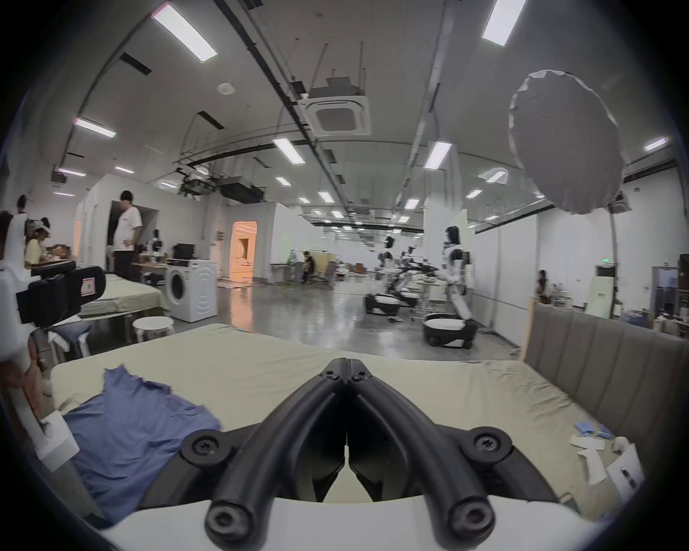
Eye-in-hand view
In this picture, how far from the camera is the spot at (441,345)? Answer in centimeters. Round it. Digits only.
232
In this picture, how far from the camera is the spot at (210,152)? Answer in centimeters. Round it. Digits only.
589
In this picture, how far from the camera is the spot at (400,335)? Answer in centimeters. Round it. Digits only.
282
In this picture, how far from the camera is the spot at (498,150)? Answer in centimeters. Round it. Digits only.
474
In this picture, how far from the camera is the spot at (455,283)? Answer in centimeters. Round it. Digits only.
227
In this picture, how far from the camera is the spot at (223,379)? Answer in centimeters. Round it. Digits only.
61
